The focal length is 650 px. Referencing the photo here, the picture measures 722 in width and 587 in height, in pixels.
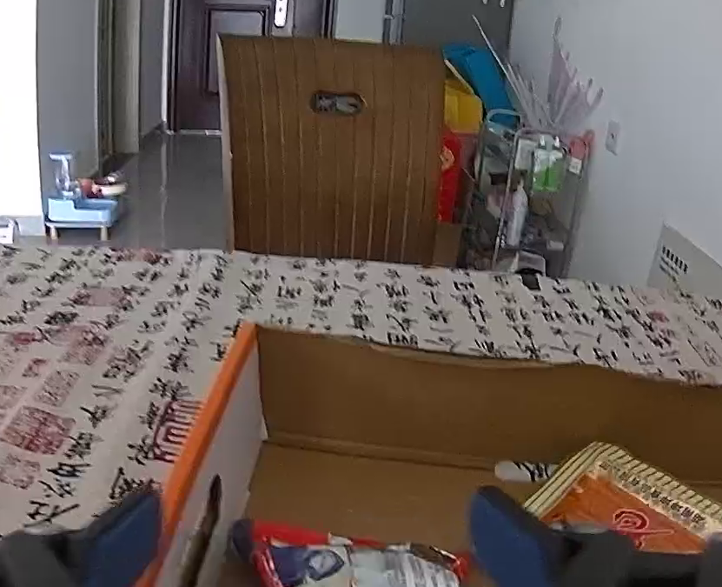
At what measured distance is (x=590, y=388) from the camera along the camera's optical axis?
30.2 cm

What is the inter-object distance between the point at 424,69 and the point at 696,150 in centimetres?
69.5

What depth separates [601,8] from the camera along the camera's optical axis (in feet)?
5.888

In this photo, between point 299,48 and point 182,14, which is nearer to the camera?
point 299,48

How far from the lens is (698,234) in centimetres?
129.3

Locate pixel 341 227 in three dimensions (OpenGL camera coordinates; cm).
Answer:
(-3.2, 11.1, -108.8)

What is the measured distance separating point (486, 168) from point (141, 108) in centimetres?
240.0

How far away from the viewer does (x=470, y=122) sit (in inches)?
94.62

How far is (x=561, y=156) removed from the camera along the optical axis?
5.822ft

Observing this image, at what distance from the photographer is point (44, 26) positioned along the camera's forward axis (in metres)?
2.226

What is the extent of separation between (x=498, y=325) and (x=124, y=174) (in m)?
3.214

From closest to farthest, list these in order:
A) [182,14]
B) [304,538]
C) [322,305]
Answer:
[304,538] < [322,305] < [182,14]

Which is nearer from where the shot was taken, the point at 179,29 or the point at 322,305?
the point at 322,305

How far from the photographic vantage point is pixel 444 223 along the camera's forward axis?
180.8cm

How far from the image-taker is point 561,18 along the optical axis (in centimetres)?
212.4

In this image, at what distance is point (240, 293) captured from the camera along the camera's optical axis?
49.0 cm

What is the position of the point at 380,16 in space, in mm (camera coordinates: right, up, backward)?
(151, 1899, -4190)

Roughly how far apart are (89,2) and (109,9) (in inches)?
16.18

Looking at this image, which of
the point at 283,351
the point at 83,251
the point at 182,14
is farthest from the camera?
the point at 182,14

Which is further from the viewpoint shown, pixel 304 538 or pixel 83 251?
pixel 83 251

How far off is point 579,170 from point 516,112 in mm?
502

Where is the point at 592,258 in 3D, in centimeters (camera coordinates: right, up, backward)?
(69.0, 11.0, -185.9)

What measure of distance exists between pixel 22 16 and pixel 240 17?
224.2cm
